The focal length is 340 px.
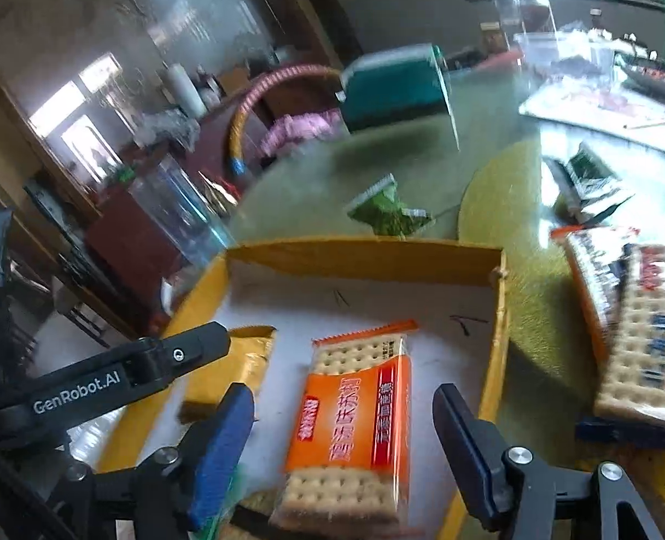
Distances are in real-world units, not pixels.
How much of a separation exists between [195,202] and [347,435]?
39.4 centimetres

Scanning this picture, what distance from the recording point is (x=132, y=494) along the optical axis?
0.06 m

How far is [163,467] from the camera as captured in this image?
0.213 feet

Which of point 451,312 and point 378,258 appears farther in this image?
point 378,258

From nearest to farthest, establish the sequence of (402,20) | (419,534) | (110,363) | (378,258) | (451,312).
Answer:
(110,363), (419,534), (451,312), (378,258), (402,20)

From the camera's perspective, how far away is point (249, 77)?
122.2 centimetres

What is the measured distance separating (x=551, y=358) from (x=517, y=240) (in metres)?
0.10

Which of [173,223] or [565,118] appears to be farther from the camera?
[173,223]

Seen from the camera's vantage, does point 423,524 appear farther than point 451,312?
No

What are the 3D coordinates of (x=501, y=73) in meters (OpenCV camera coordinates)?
(0.277, -0.340, 0.447)

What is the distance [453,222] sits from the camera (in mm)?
270

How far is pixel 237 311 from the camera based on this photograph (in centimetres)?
27.2

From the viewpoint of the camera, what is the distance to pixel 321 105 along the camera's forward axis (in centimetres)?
144.2

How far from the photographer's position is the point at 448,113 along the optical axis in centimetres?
39.3

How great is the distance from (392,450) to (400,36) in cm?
180.9

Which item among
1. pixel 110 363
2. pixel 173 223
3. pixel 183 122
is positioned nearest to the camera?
pixel 110 363

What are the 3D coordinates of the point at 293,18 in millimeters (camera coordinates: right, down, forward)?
(-193, -1203, 1266)

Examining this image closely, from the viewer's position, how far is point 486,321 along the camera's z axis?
17.8 cm

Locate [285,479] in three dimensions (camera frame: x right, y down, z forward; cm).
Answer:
(-2.2, 9.4, 13.0)

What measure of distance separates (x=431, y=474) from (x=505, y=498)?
9.2cm

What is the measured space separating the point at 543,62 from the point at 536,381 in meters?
0.50

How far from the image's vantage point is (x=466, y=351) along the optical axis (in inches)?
6.79

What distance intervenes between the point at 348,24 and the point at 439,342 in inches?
69.74
